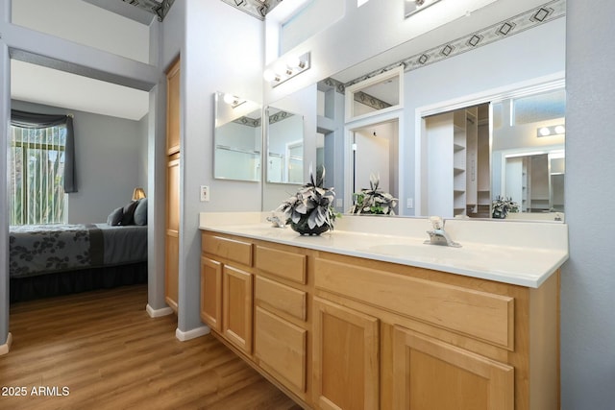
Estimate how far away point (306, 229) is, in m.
1.66
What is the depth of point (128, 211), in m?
4.06
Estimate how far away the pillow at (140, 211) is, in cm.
398.4
